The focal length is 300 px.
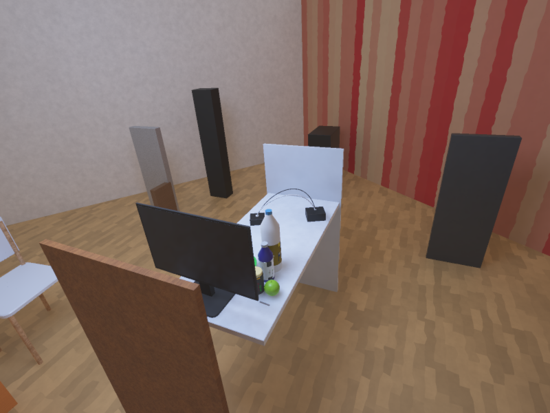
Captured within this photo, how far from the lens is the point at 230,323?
3.841 ft

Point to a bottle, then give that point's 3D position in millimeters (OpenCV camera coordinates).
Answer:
(266, 261), at (-37, 241, 1309)

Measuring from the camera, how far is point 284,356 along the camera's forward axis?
1.904 metres

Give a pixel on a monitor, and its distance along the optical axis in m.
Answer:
(203, 253), 1.168 m

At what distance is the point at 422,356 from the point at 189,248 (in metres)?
1.597

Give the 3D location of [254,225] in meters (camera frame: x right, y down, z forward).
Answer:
(-0.127, 0.114, 1.812)

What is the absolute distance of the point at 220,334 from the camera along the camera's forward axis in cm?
208.9

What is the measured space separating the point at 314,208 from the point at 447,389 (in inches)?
48.84

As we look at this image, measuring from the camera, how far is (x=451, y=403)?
1.599m

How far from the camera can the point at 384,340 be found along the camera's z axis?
77.33 inches

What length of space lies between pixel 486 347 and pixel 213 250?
186.3 cm

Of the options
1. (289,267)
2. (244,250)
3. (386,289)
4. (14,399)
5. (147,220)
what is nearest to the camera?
(244,250)

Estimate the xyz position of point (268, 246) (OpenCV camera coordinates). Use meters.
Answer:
(-0.029, 0.181, 1.353)

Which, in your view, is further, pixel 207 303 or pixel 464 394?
pixel 464 394

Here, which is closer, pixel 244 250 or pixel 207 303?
pixel 244 250

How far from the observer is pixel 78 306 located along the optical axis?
37.31 inches

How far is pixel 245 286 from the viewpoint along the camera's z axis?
1141mm

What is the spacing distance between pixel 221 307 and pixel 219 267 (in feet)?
0.634

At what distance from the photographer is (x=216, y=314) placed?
1.200 m
